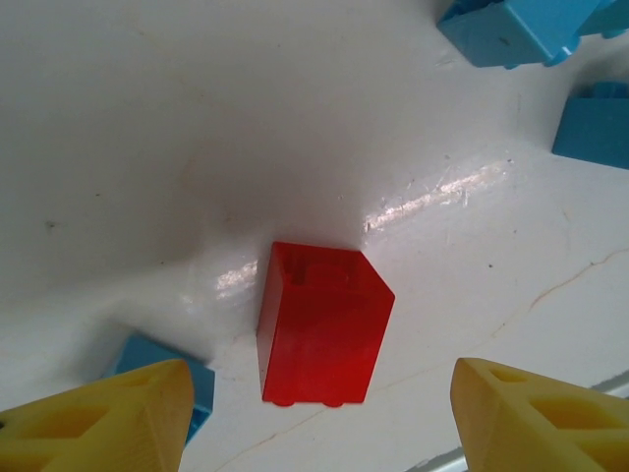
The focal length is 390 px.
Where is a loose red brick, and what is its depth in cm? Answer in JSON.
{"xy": [322, 324], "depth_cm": 10.5}
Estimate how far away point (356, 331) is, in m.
0.108
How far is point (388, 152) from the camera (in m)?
0.124
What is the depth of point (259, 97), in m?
0.111
